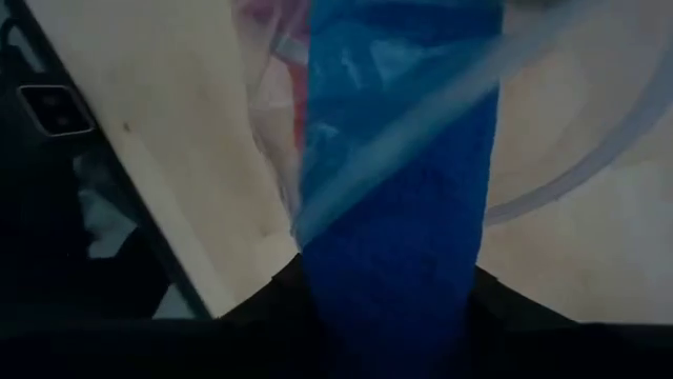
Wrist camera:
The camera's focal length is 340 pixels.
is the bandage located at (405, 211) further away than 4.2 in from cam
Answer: No
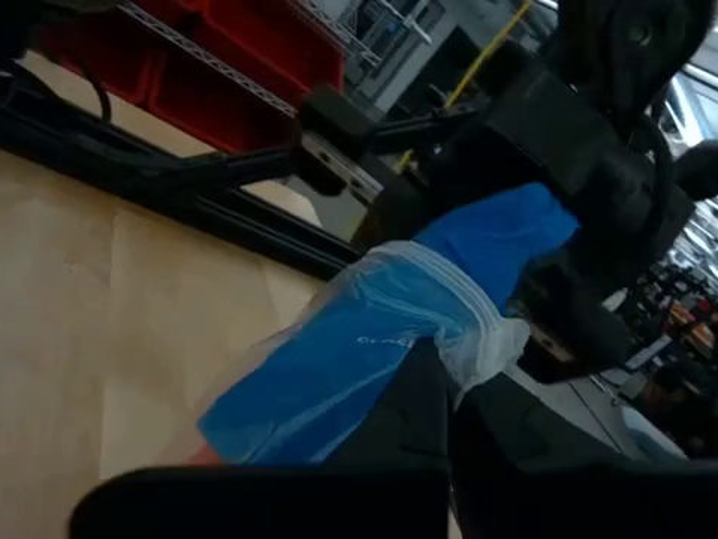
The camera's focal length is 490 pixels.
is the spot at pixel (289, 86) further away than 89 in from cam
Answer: No
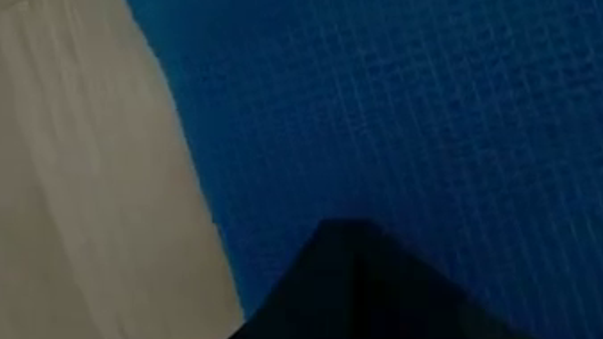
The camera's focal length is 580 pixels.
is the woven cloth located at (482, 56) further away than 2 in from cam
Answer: Yes
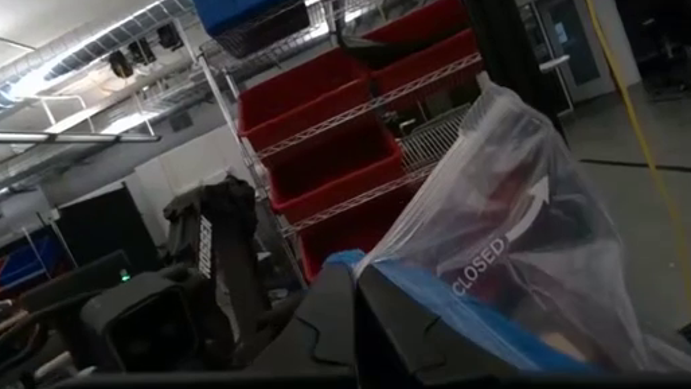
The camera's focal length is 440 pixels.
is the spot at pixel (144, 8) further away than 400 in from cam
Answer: No
